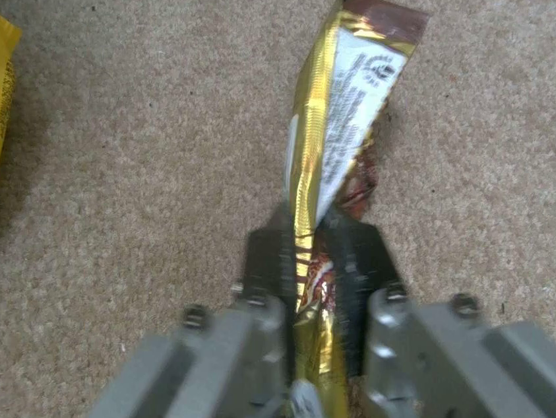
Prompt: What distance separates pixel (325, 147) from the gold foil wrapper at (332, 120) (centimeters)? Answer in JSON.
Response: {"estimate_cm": 0.7}

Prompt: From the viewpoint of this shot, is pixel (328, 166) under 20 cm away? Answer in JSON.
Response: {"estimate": true}

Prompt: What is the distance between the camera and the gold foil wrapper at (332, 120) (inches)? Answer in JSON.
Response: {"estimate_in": 3.8}

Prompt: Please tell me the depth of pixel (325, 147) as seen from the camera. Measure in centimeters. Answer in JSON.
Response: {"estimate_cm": 9.7}

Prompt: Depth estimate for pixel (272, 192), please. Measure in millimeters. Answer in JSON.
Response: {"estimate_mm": 115}

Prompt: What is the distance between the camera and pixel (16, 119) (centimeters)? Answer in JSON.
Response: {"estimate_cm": 11.6}

